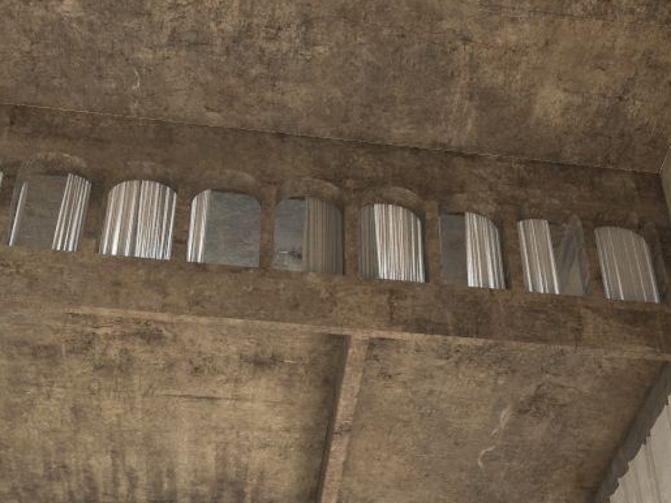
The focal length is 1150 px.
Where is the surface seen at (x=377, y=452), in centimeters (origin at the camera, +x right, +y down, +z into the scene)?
(50, 243, 1383)

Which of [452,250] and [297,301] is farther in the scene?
[452,250]

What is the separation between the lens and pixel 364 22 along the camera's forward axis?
1229cm

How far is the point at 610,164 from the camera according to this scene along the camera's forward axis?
533 inches

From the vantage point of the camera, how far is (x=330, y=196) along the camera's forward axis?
12909 millimetres

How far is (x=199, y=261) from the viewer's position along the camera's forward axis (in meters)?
12.2

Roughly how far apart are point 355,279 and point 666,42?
4.08 metres

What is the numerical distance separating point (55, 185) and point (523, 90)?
7.05m

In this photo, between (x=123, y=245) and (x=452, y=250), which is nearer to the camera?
(x=123, y=245)

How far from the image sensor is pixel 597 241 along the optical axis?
1318cm

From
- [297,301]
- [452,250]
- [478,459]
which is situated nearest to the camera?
[297,301]

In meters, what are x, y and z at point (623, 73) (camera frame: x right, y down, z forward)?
(3.07, -1.86, 12.66)

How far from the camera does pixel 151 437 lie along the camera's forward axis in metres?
13.6

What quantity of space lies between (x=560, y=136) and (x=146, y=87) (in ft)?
14.9

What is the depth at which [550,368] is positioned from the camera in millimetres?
12675

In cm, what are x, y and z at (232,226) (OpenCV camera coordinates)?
(-148, -33, 1712)

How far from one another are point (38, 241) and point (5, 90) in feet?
15.7

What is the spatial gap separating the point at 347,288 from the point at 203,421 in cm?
284

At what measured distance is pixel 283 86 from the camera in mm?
12846

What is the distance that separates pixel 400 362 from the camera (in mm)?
12625

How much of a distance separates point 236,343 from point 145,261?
1397 millimetres

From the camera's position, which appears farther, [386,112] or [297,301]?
[386,112]

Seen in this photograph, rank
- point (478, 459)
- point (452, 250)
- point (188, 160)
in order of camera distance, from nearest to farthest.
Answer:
point (188, 160), point (478, 459), point (452, 250)
